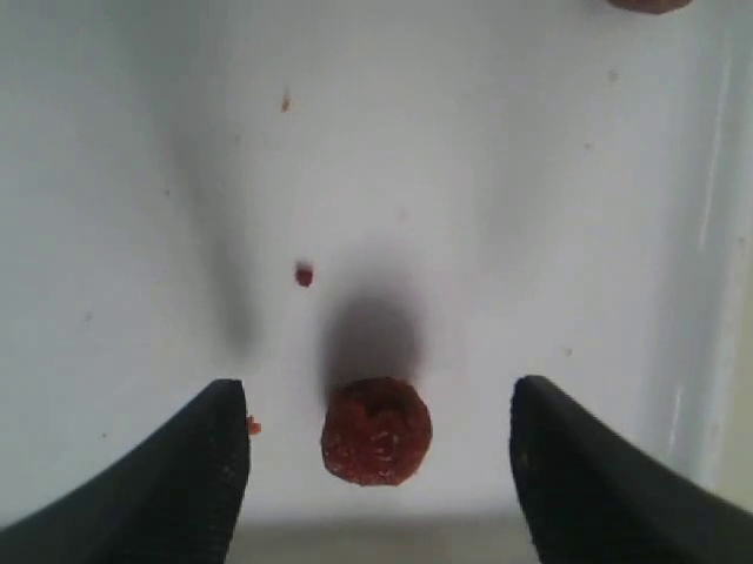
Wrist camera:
Does reaching the white tray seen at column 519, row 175 mean moving the hand left or right?
right

What's the remaining forward stroke to the white tray? A rough figure will do. Say it as you would aloud.
four centimetres

Which way in the onboard image, up or down, gets the tool pointing at the white tray?
up

